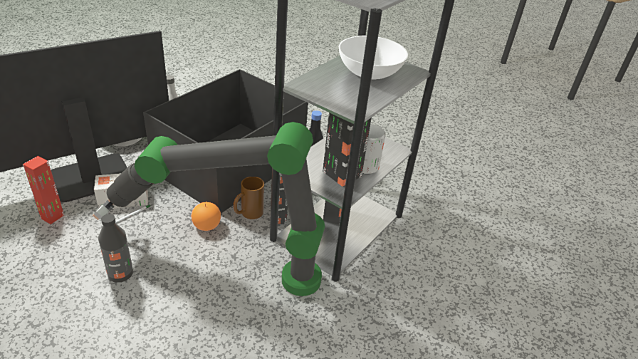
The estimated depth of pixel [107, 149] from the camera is 1.73 metres.
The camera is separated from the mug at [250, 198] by 1.47 metres.
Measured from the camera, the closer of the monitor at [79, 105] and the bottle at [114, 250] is the bottle.
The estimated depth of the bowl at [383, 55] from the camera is 1.29 metres.
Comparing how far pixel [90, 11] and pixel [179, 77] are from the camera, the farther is pixel [90, 11].
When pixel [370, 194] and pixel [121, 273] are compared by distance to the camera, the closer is pixel [121, 273].
